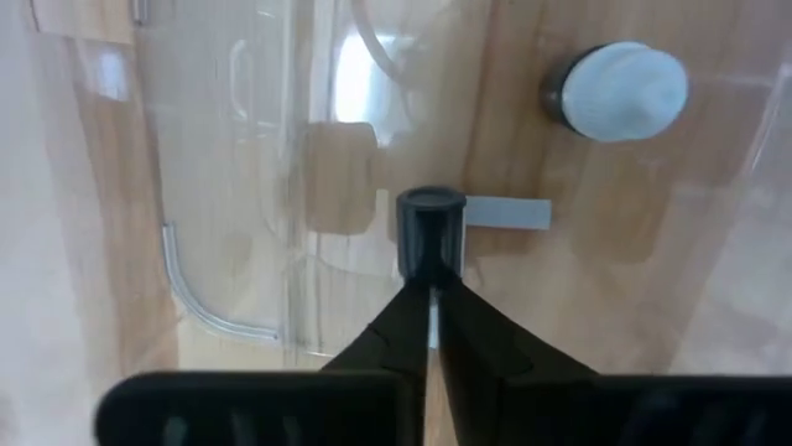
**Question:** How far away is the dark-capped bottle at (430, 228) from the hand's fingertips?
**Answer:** Around 2 centimeters

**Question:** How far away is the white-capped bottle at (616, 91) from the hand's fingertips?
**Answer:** Around 6 centimeters

